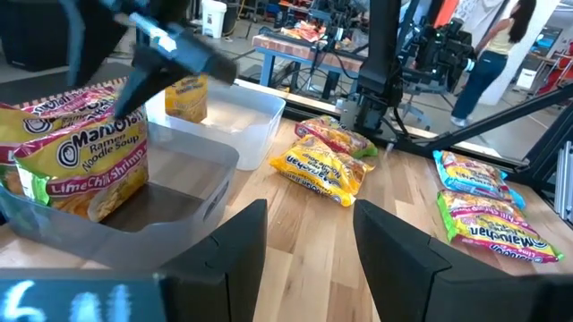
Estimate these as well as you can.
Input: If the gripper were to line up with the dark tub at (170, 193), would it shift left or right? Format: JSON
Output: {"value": "left"}
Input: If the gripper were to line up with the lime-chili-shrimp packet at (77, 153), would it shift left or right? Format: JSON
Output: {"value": "left"}
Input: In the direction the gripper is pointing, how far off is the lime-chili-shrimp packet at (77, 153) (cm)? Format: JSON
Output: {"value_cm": 13.9}
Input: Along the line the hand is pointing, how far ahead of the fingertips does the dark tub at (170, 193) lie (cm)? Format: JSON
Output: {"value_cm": 22.9}
